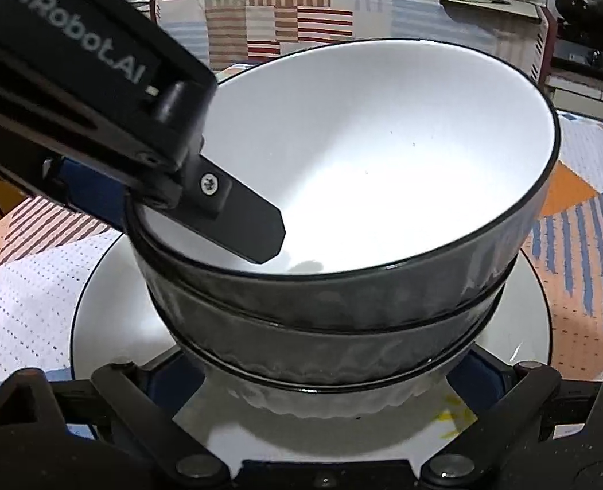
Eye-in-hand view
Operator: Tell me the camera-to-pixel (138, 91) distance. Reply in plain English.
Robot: The depth of pixel (138, 91) is 0.066 m.
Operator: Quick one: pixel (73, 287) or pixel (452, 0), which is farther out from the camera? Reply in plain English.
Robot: Checking pixel (452, 0) against pixel (73, 287), the farther from the camera turns out to be pixel (452, 0).
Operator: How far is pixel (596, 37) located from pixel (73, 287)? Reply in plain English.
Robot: From pixel (596, 37) to pixel (73, 287) it is 1.458 m.
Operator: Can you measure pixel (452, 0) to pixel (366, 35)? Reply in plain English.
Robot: The distance of pixel (452, 0) from pixel (366, 35) is about 0.292 m.
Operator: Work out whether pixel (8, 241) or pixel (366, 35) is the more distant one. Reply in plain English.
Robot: Between pixel (8, 241) and pixel (366, 35), the more distant from the lens is pixel (366, 35).
